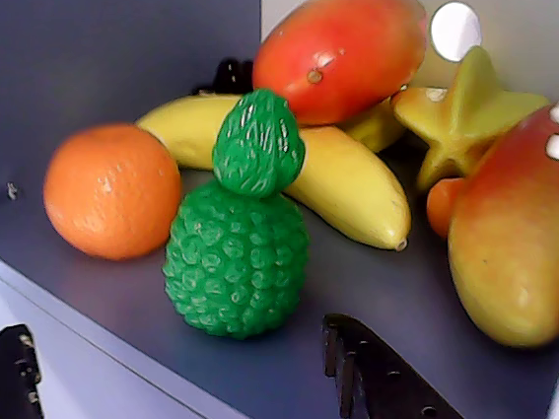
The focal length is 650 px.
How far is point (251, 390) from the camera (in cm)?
17.0
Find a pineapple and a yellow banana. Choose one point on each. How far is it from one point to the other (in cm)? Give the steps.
Pineapple: at (234, 270), depth ≈ 17.2 cm
Yellow banana: at (345, 183), depth ≈ 24.2 cm
Gap in the image plane ≈ 4.6 cm
Depth gap = 24.2 - 17.2 = 7.0 cm
Distance = √(gap in the image plane² + depth gap²) = √(4.6² + 7.0²) = 8.4 cm
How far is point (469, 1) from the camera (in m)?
0.312
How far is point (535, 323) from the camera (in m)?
0.170
